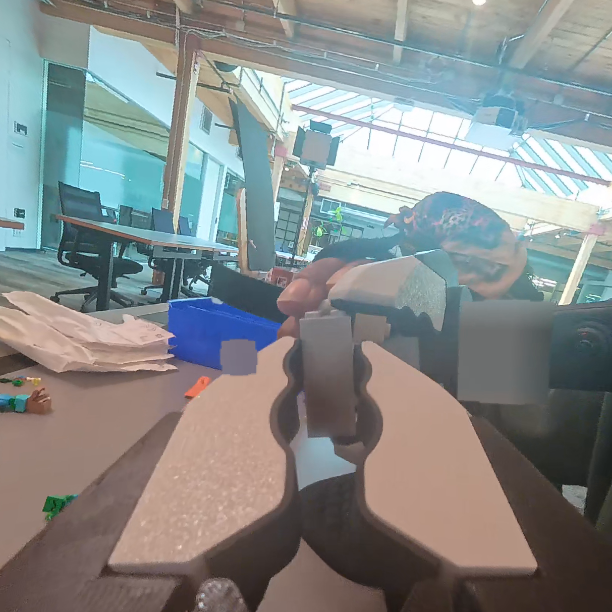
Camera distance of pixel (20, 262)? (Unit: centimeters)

502.2 cm

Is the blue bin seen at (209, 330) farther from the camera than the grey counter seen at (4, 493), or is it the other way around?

The blue bin

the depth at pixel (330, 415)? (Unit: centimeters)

12.4 cm

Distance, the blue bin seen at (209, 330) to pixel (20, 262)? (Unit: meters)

5.299 m

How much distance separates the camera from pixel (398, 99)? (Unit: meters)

5.081 m

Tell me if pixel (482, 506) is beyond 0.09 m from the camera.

No

